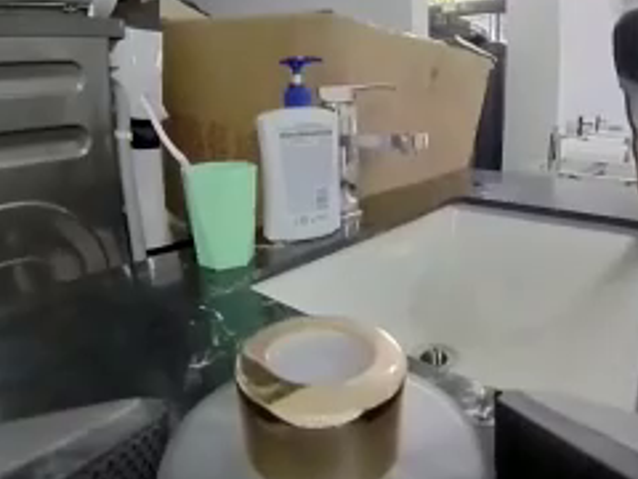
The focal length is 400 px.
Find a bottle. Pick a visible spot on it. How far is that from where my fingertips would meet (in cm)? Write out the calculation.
Where the fingertips would meet: at (361, 378), depth ≈ 11.0 cm
Bottle: at (299, 134), depth ≈ 41.8 cm
Ahead = object depth - fingertip depth = 41.8 - 11.0 = 30.8 cm
Right of the fingertips ≈ -4.4 cm
Down from the fingertips ≈ -11.7 cm
Straight-line distance = √(ahead² + right² + down²) = √(30.8² + (-4.4)² + (-11.7)²) = 33.2 cm
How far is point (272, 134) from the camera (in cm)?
41.2
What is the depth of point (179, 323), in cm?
27.6
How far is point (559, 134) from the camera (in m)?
1.321
